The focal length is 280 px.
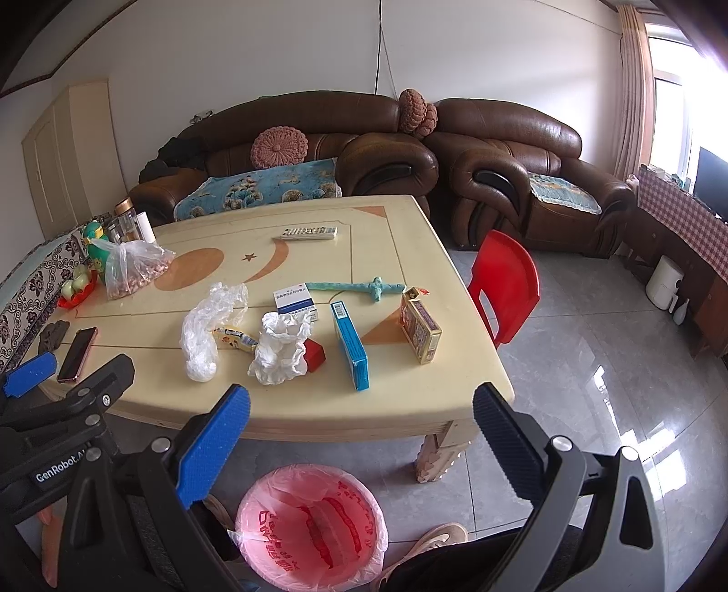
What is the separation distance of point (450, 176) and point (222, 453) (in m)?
1.451

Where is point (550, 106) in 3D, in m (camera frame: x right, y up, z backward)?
(1.622, 1.713, -1.493)

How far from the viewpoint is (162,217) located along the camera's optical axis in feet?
4.226

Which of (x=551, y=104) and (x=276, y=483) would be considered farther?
(x=551, y=104)

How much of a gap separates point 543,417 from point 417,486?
0.478 m

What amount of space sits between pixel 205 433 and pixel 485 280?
2.414 feet

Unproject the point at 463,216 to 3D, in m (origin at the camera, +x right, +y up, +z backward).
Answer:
(0.550, 0.488, -1.364)

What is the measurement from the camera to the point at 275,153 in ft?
4.829

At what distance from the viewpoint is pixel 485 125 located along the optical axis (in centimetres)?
150.0

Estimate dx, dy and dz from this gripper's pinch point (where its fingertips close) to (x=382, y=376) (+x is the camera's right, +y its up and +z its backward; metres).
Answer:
(0.029, -0.056, -0.239)

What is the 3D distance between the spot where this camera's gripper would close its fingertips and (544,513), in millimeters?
98

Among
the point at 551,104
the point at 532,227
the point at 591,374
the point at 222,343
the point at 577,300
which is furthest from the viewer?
the point at 551,104

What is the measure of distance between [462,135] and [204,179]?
1.739 metres

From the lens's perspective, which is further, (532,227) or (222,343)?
(532,227)

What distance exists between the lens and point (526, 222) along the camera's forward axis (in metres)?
1.328

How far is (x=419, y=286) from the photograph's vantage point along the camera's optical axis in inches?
20.21

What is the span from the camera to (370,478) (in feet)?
2.151

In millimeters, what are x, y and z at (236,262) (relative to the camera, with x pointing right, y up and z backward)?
(-298, 109, -620)

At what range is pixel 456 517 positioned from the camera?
545 mm

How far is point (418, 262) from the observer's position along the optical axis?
0.578 m

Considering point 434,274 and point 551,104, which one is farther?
point 551,104

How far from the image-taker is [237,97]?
1517mm

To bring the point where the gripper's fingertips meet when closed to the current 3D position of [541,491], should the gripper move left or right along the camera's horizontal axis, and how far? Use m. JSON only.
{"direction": "right", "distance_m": 0.051}

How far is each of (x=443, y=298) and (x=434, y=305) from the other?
0.028 meters

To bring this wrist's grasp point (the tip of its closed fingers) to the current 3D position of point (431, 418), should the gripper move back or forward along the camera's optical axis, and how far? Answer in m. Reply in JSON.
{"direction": "forward", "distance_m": 0.200}

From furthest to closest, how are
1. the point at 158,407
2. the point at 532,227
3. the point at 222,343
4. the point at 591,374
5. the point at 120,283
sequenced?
the point at 532,227 > the point at 591,374 > the point at 120,283 > the point at 222,343 > the point at 158,407

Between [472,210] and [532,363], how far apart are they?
0.851 m
